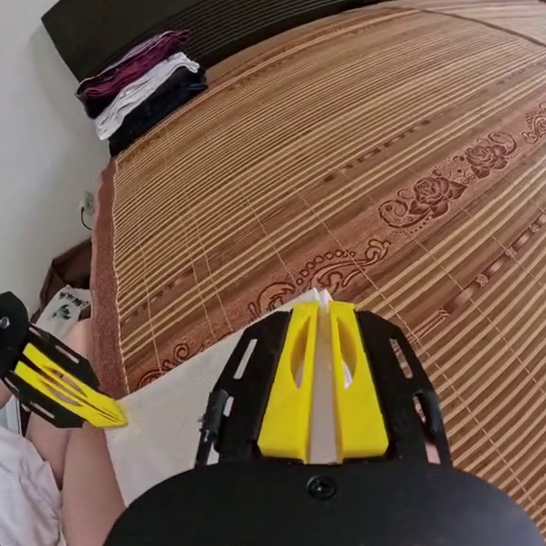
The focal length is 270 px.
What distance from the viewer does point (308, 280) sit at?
0.299 metres

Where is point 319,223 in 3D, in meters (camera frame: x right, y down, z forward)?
(0.057, -0.062, 0.330)

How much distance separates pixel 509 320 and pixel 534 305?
0.035 m

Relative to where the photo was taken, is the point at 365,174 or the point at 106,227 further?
the point at 106,227

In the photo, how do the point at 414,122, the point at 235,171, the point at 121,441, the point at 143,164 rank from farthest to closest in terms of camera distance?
the point at 143,164 → the point at 235,171 → the point at 414,122 → the point at 121,441

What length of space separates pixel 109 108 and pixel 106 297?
59.2 centimetres

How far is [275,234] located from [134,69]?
74.4 centimetres

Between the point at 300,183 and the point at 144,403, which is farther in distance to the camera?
the point at 300,183

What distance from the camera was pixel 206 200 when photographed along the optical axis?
0.440m

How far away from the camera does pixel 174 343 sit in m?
0.331

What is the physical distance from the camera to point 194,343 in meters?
0.319

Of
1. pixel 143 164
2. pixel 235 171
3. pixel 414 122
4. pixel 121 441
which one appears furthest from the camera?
pixel 143 164

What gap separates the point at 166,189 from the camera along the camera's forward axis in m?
0.511

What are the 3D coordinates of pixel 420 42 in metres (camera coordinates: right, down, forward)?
(0.348, -0.606, 0.475)

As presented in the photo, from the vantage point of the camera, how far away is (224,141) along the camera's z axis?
51.5cm

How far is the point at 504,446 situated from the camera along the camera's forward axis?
142 millimetres

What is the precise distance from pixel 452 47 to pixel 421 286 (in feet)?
2.172

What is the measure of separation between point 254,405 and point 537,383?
10.01 inches

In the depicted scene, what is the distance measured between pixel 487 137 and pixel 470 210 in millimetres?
155

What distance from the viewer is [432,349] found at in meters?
0.211

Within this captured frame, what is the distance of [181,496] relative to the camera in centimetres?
4.4

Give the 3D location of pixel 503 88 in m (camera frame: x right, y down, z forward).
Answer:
(0.410, -0.357, 0.310)
